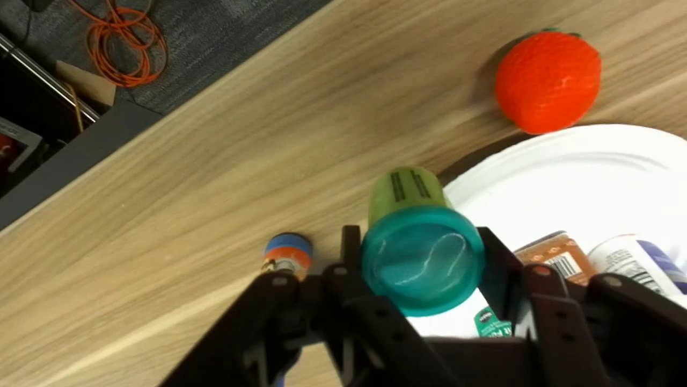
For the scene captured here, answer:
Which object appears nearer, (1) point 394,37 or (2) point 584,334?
(2) point 584,334

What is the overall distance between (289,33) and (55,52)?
1.44 meters

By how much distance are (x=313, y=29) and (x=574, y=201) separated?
0.632ft

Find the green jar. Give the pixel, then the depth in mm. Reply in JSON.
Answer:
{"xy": [406, 191], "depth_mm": 164}

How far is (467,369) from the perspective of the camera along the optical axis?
86mm

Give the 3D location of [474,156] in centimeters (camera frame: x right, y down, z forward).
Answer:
(7.7, -2.4, 23.4)

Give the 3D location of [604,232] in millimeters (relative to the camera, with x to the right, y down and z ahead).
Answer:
(176, 25, 268)

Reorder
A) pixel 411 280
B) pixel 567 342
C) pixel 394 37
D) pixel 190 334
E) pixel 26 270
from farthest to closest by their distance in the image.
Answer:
1. pixel 190 334
2. pixel 26 270
3. pixel 394 37
4. pixel 411 280
5. pixel 567 342

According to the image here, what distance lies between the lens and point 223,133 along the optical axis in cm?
22.4

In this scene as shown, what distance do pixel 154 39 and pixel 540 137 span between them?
1332 millimetres

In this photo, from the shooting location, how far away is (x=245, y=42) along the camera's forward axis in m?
1.26

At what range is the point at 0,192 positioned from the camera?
108.7cm

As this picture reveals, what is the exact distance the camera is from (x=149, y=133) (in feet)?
0.74

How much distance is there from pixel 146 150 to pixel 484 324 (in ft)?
0.82

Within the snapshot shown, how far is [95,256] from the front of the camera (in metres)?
0.28

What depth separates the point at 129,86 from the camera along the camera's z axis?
4.326 feet

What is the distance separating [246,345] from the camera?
9.1 centimetres

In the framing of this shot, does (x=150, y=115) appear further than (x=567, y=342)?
Yes
